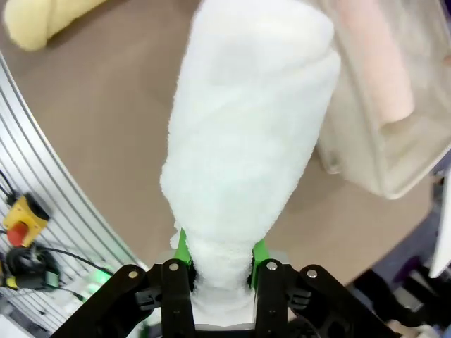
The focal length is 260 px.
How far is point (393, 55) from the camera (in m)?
0.259
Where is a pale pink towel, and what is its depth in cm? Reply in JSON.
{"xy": [373, 63], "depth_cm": 27.0}
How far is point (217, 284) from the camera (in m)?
0.120
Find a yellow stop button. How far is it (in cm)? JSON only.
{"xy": [21, 222], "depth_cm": 37.1}
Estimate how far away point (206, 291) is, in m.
0.123
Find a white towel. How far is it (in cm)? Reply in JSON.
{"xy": [246, 141], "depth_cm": 10.2}
